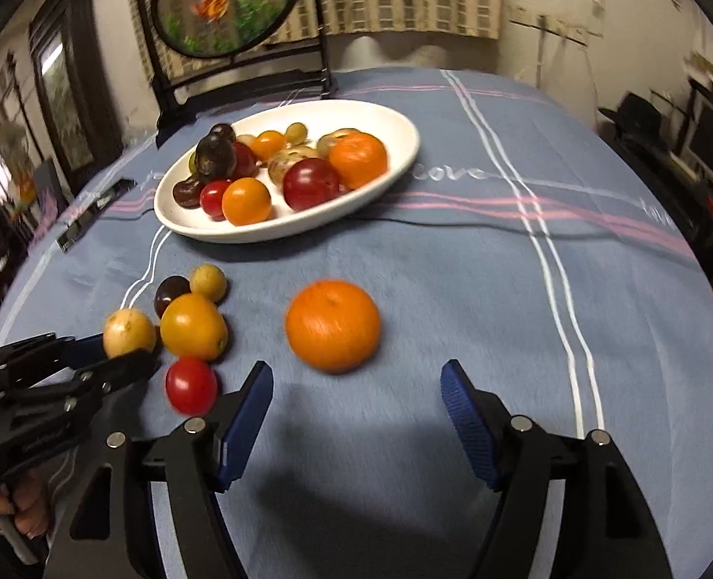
Question: Which one is deeper in the image, the plate at (x=405, y=149) or the spot at pixel (x=340, y=78)? Format: JSON
Answer: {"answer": "spot at pixel (x=340, y=78)"}

Question: The mandarin at (x=333, y=325) further away than the spot at pixel (x=174, y=151)? Format: JSON
Answer: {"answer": false}

Question: How far into the scene is the spot at pixel (x=273, y=292), counting from the camera? (Unit: inches) Format: JSON
Answer: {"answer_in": 7.0}

Question: Looking at this photo, what's the depth of the spot at pixel (x=508, y=203)? (Unit: inches) Format: JSON
Answer: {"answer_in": 7.9}

Question: What's the distance to the spot at pixel (x=266, y=418) from the camera position? (Unit: inches) Format: JSON
Answer: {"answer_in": 5.1}

Question: What is the depth value of the spot at pixel (x=393, y=356)? (Unit: inches) Format: JSON
Answer: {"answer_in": 5.7}

Question: What's the distance to the spot at pixel (x=357, y=389) from the camera position? (Unit: inches) Format: JSON
Answer: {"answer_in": 5.3}

